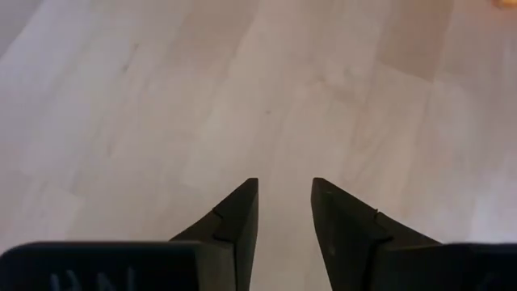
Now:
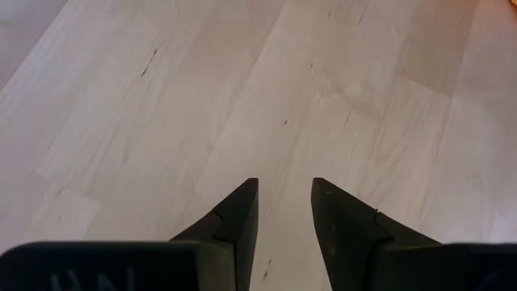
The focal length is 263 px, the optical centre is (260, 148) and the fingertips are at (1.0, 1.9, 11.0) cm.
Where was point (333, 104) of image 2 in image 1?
[316, 93]
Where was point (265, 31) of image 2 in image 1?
[247, 23]
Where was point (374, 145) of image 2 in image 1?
[356, 132]
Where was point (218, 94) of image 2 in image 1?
[200, 86]
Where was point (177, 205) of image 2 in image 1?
[161, 201]
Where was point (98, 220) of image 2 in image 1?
[81, 216]
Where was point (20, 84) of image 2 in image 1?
out of view
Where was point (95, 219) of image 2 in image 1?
[78, 215]
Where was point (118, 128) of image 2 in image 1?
[100, 123]
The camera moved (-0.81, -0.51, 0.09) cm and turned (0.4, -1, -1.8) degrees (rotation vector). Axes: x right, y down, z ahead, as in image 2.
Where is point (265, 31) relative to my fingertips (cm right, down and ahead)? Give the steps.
Match in image 1: (247, 23)
Lens distortion: small, but the point shifts too little to triangulate reliably
Depth by eye ~ 19.2 cm
Right of the camera = (x - centre x) * depth / focal length = (265 - 260) * 19.2 / 263 = 0.4 cm
Down from the camera = (y - centre y) * depth / focal length = (31 - 148) * 19.2 / 263 = -8.5 cm
Offset = (right, down, depth) - fingertips = (0.4, -8.5, 19.2) - (1.0, 1.9, 11.0) = (-0.6, -10.4, 8.2) cm
Would the fingertips close on that exact spot? no
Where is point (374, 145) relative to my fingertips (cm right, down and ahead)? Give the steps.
Match in image 1: (356, 132)
Lens distortion: small
Corrected for the turn = (356, 132) rotated by (-0.4, 1, 1.8) degrees = (362, 137)
Disparity in x = 362 - 374 = -12 px
Pixels from centre = 362 - 260 = 102 px
Depth = (focal length * move right - pixels from centre * move ahead) / disparity = (263 * (-0.81) - 102 * 0.09) / (-12) = (-213.03 - 9.18) / (-12) = -222.21 / (-12) = 18.5 cm
Right of the camera = (x - centre x) * depth / focal length = (374 - 260) * 18.5 / 263 = 8.0 cm
Down from the camera = (y - centre y) * depth / focal length = (145 - 148) * 18.5 / 263 = -0.2 cm
Offset = (right, down, depth) - fingertips = (8.0, -0.2, 18.5) - (1.0, 1.9, 11.0) = (7.0, -2.1, 7.5) cm
Would the fingertips close on that exact spot? no
